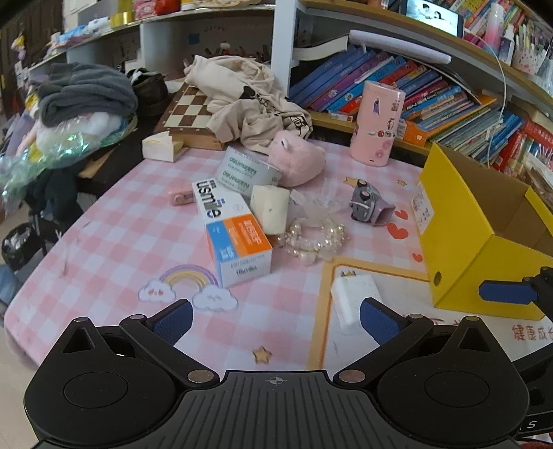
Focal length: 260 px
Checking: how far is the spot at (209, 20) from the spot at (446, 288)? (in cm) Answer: roughly 94.8 centimetres
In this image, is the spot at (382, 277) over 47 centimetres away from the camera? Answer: no
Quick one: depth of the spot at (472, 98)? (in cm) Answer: roughly 43.6 centimetres
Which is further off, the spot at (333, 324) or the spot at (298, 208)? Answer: the spot at (298, 208)
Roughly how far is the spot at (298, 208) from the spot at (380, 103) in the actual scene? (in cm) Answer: roughly 26.2 centimetres
